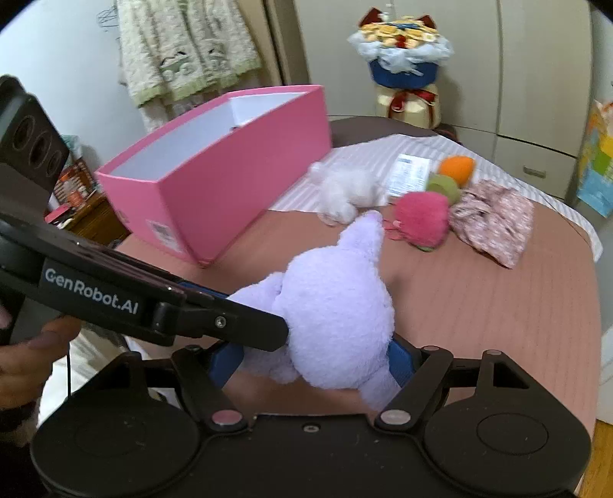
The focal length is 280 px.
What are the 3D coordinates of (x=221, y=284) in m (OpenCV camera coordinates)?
(-0.085, 0.013, 0.268)

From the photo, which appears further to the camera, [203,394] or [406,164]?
[406,164]

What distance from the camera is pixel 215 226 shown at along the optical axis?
282 millimetres

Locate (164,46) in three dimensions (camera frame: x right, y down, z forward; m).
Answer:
(-0.523, -0.811, 0.688)

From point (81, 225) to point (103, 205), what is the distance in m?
0.137

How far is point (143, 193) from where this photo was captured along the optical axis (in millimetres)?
227

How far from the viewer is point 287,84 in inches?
42.47

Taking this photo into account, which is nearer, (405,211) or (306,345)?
(306,345)

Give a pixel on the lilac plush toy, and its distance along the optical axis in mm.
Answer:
(337, 318), 119 mm

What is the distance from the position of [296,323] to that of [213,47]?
1.220 meters

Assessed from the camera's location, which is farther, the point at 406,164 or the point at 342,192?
the point at 406,164

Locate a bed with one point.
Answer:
(498, 307)

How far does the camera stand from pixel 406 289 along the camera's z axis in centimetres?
23.1

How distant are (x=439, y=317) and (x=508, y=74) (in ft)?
3.036

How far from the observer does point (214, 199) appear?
267 millimetres

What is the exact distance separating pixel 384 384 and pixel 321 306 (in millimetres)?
47

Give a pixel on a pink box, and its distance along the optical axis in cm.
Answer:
(230, 184), 27.8 cm

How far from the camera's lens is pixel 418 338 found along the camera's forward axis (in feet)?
0.657

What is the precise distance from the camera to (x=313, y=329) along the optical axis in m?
0.120

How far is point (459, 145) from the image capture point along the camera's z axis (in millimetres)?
452
